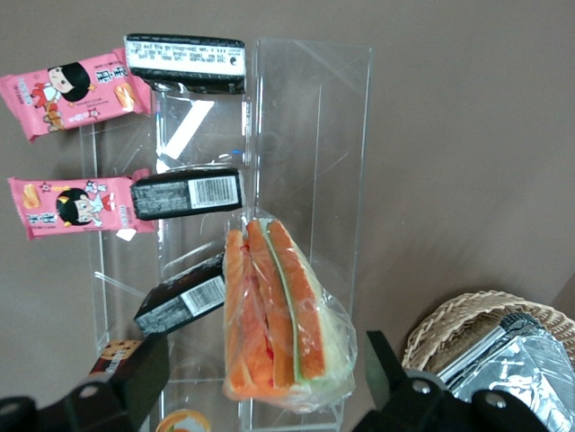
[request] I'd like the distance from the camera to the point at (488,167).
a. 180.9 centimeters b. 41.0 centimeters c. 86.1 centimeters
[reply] b. 41.0 centimeters
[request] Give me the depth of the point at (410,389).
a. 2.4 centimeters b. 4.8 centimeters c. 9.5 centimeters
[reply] c. 9.5 centimeters
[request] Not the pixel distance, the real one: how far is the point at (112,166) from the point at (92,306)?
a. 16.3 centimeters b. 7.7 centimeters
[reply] a. 16.3 centimeters
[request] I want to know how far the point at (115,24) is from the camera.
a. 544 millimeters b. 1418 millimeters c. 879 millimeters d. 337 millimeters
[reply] d. 337 millimeters
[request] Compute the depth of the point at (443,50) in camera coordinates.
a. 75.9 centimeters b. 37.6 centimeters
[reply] b. 37.6 centimeters
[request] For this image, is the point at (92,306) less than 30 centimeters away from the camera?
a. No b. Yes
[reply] a. No
